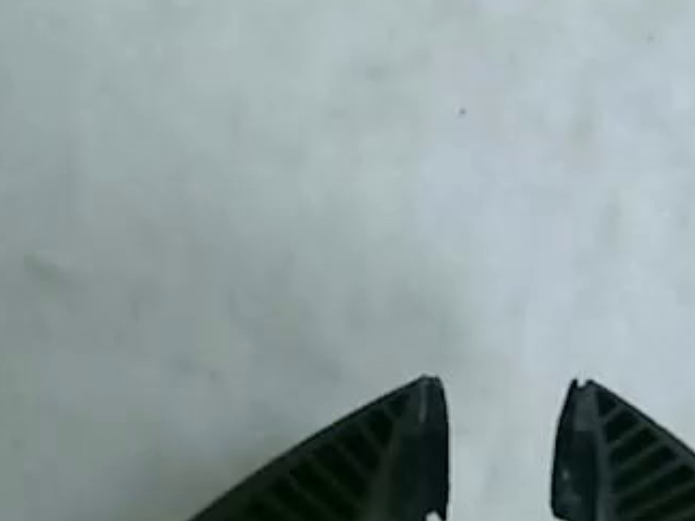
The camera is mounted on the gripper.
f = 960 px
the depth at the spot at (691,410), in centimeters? 18.0
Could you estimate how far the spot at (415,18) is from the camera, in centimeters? 16.9
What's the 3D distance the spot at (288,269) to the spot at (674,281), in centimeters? 7.4
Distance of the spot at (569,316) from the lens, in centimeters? 17.5
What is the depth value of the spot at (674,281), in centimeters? 18.0
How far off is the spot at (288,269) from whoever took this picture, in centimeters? 16.4
